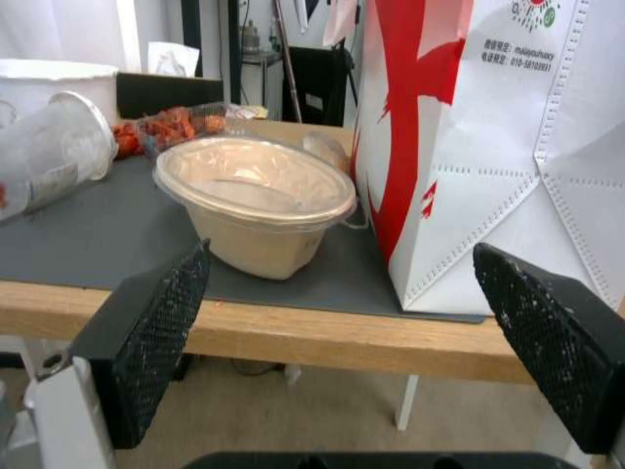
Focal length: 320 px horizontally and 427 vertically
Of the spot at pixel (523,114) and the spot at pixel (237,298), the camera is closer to the spot at pixel (523,114).
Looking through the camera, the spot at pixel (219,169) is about 0.373 metres away.
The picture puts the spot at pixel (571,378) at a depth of 0.075 metres.
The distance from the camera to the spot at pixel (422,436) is 1.138 metres.
